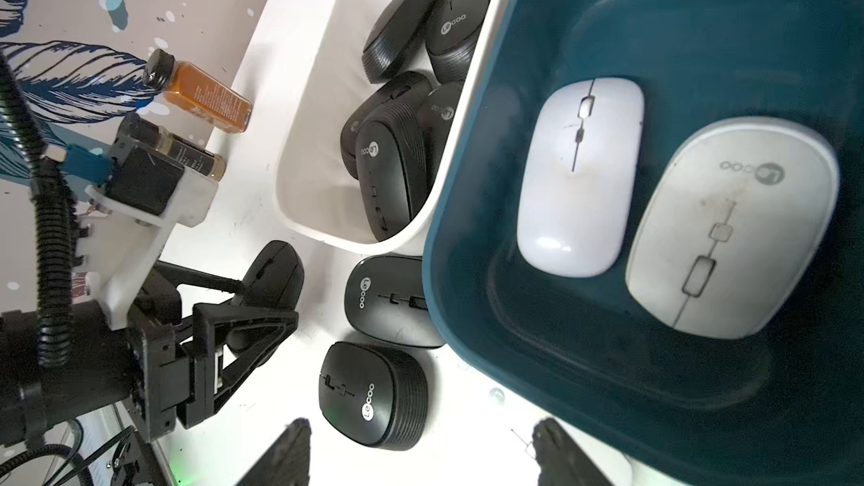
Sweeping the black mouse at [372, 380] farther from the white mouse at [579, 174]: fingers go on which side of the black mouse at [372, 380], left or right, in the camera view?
right

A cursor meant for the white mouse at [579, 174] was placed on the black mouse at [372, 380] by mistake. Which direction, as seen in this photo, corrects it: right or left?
right

